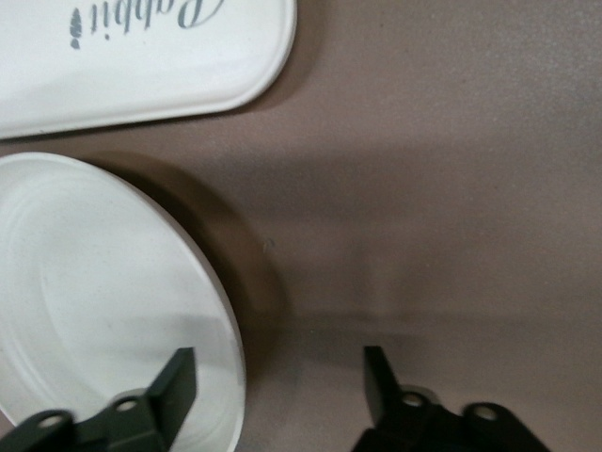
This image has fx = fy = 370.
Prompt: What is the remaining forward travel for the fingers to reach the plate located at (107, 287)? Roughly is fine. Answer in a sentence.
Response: In the gripper's forward direction, the gap from the tips to the plate located at (107, 287) measures 0.05 meters.

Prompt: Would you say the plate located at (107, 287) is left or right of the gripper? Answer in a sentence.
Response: With respect to the fingers, the plate located at (107, 287) is located on the left.

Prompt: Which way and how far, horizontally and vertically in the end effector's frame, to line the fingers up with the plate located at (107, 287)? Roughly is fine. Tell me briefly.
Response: Shift 0.10 meters left and 0.02 meters up.

